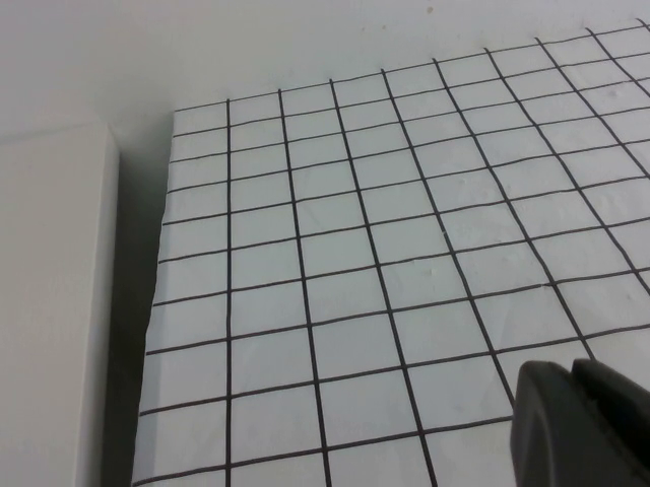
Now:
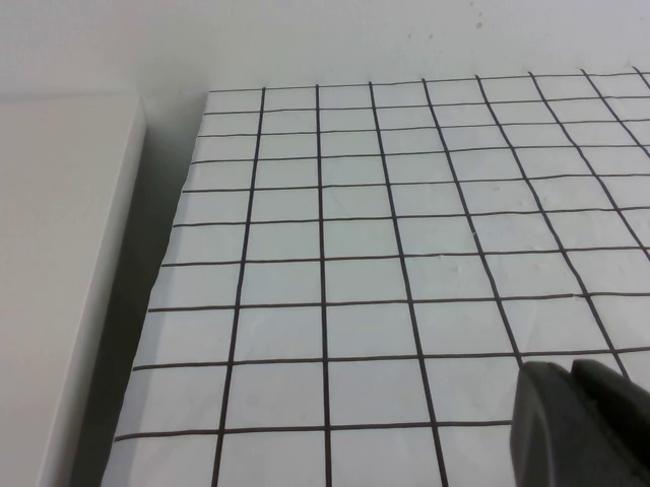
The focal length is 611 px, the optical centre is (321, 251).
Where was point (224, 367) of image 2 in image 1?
[224, 402]
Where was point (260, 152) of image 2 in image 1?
[232, 172]
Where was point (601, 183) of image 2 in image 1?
[562, 162]
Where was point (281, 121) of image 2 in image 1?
[249, 134]
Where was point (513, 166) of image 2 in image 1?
[476, 155]
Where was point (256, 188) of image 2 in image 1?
[232, 211]
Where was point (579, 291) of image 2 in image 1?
[546, 280]
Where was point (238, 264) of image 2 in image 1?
[224, 294]
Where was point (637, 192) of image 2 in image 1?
[596, 167]
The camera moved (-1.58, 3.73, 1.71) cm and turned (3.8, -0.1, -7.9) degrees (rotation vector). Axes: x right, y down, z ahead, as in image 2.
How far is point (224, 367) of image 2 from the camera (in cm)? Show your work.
Same point in image 1: (224, 402)
Lens distortion: small
Corrected for the turn = (224, 402) rotated by (-3.8, 0.1, 7.9) degrees = (200, 430)
Shift in y = 430 - 367 = 63 px
Pixels from centre = 430 - 251 = 179 px
Depth = (focal length × move down - pixels from centre × move ahead) / shift = (611 × 3.73 - 179 × 1.71) / 63 = (2279.03 - 306.09) / 63 = 1972.94 / 63 = 31.3 cm
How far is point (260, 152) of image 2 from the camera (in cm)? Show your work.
Same point in image 1: (232, 172)
Lens distortion: small
Corrected for the turn = (232, 172) rotated by (-3.8, 0.1, 7.9) degrees = (243, 202)
Shift in y = 202 - 152 = 50 px
Pixels from centre = 202 - 251 = -49 px
Depth = (focal length × move down - pixels from centre × move ahead) / shift = (611 × 3.73 - (-49) × 1.71) / 50 = (2279.03 - (-83.79)) / 50 = 2362.82 / 50 = 47.3 cm
